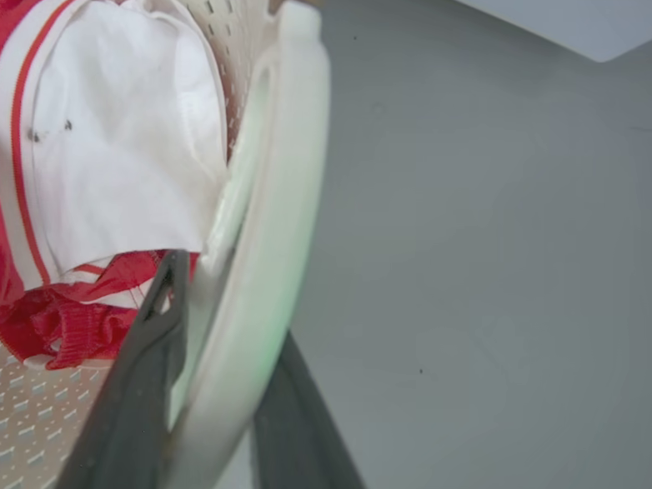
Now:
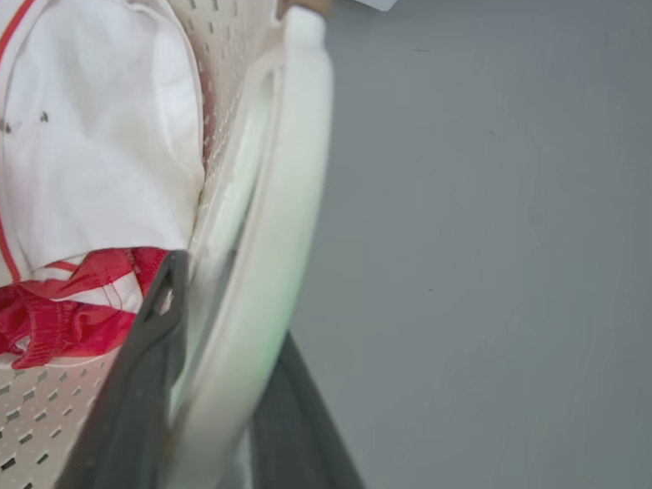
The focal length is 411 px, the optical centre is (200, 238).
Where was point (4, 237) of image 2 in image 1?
moved
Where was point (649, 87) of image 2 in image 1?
out of view
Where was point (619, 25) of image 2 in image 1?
out of view
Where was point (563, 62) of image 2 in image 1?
out of view
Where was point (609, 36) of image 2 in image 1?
out of view
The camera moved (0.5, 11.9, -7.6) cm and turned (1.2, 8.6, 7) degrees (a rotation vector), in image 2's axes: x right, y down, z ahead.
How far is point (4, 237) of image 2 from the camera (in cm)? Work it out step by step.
Same point in image 1: it moved, so can't triangulate
Depth ≈ 17.5 cm
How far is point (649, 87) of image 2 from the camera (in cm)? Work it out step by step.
Same point in image 1: out of view, so can't triangulate
Depth ≈ 45.7 cm
